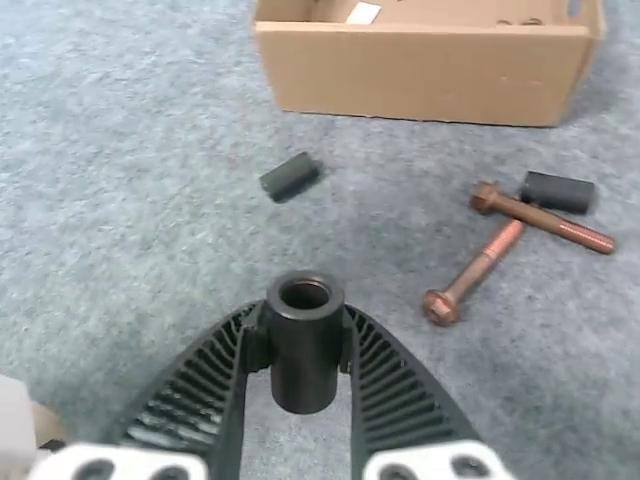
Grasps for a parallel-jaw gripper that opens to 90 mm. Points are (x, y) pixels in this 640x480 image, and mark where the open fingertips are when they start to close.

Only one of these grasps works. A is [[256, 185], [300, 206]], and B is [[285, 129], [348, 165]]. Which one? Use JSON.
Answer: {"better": "A", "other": "misses"}

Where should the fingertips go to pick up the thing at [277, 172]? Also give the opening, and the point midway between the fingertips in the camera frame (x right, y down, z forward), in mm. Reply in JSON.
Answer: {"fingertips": [[276, 164], [307, 202]], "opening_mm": 39, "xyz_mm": [-24, -37, 288]}

